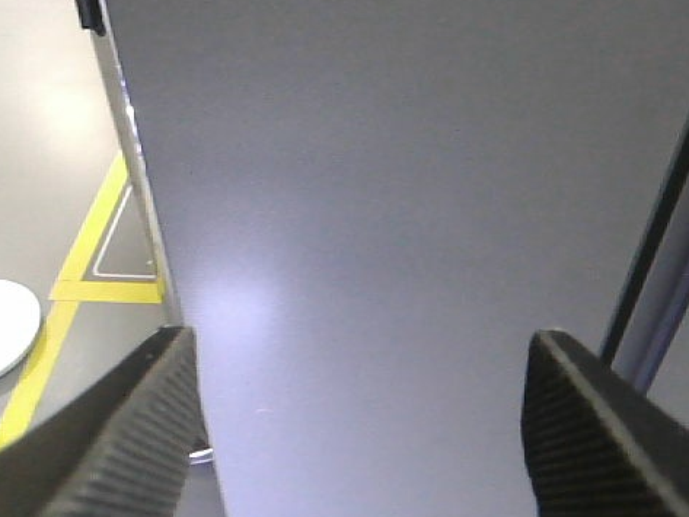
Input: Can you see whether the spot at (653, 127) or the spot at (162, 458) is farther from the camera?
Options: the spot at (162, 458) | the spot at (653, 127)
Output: the spot at (653, 127)
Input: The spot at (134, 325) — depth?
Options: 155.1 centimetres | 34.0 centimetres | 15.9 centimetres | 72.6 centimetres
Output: 155.1 centimetres
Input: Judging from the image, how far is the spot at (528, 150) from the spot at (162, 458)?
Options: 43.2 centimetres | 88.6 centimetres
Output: 43.2 centimetres
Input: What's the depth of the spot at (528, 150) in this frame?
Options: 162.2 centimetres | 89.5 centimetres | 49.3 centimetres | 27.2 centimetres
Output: 49.3 centimetres
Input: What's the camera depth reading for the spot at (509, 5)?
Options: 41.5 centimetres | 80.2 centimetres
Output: 41.5 centimetres
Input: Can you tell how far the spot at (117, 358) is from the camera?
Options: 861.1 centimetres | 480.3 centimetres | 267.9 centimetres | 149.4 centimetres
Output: 149.4 centimetres
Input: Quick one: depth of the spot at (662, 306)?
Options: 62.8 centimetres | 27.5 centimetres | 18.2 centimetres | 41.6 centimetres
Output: 62.8 centimetres
